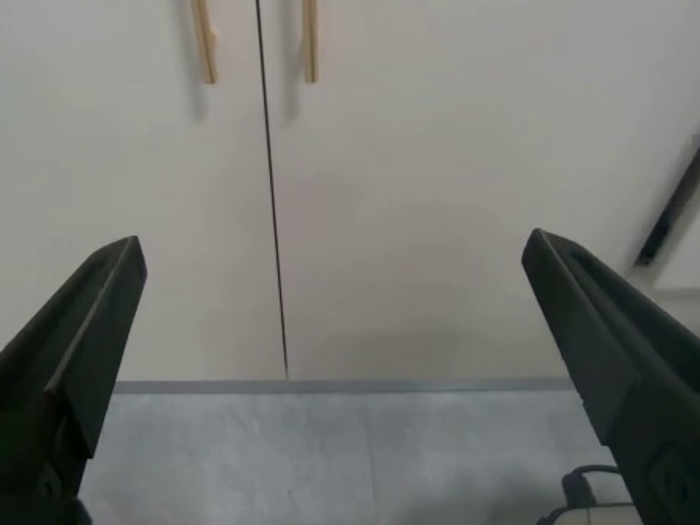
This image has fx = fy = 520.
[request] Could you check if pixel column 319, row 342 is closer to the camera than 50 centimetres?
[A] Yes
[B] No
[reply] B
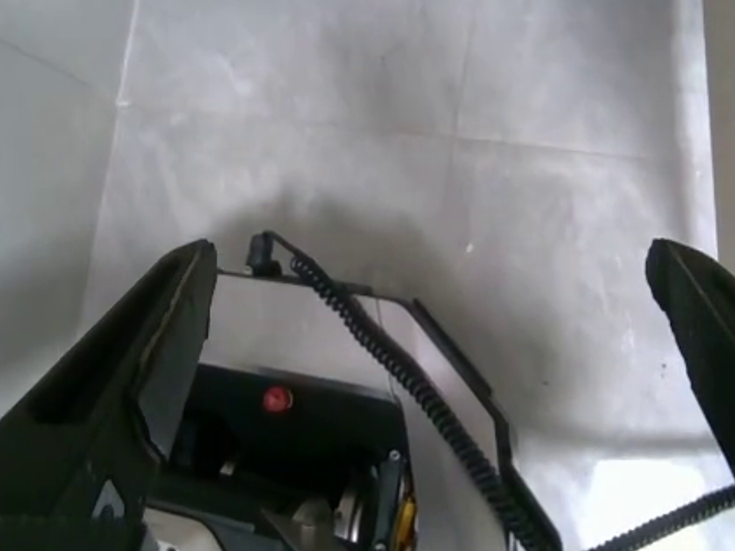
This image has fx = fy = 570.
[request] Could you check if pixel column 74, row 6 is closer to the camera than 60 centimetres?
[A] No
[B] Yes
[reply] A
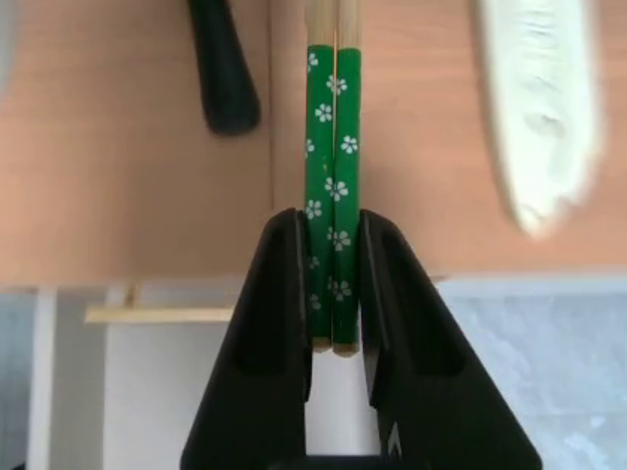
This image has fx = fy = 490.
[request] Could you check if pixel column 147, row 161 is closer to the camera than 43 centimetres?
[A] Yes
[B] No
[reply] A
